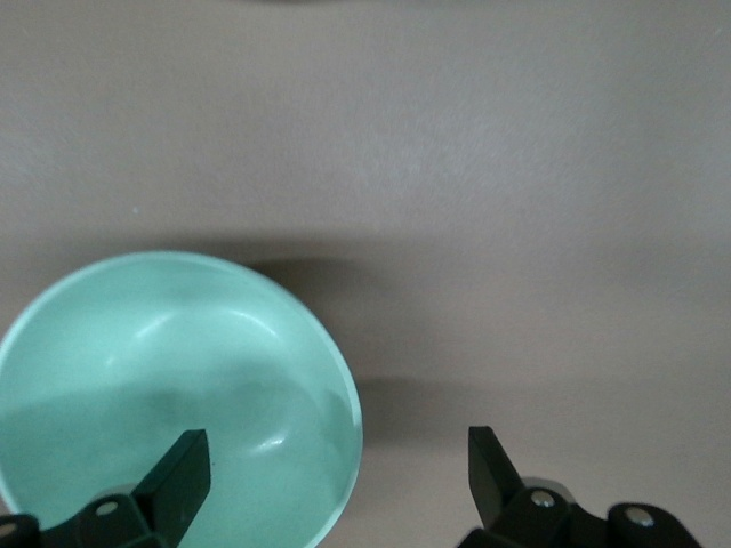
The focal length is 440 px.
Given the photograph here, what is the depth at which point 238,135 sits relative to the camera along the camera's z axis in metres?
0.192

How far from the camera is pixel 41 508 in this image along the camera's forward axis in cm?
16.9

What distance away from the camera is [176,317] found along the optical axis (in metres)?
0.197

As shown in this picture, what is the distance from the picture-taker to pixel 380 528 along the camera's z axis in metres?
0.223

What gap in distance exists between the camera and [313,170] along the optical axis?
19.5 centimetres

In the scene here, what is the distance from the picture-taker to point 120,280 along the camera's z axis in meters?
0.167

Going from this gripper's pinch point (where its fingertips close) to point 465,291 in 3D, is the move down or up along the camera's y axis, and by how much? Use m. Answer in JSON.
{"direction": "up", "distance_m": 0.052}

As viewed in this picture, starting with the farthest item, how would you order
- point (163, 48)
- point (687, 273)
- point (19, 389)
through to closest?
point (687, 273) > point (163, 48) > point (19, 389)

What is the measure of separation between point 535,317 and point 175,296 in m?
0.163

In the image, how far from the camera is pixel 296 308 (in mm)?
170

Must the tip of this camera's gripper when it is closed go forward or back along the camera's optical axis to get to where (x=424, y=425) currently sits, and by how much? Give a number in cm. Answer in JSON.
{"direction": "forward", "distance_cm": 5.1}

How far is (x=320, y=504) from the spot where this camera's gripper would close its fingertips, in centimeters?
3.8

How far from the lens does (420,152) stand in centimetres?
19.5

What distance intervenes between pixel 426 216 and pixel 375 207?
24mm

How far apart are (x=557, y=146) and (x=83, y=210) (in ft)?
0.699

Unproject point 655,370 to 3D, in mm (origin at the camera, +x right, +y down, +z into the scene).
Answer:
(140, 46, 214)

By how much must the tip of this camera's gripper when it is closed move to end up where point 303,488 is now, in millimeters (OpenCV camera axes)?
(-17, 32, 26)

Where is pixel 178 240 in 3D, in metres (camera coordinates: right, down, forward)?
(-0.085, -0.016, 0.198)

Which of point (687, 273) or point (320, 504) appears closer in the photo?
point (320, 504)

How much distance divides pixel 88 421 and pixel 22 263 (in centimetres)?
7.8

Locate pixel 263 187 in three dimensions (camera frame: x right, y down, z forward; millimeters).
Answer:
(-47, -39, 196)

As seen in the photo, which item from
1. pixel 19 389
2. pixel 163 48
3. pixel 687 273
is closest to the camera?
pixel 19 389

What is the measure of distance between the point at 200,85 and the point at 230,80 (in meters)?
0.013

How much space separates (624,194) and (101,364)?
244 mm

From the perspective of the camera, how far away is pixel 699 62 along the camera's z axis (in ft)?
0.629

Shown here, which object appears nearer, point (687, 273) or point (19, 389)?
point (19, 389)
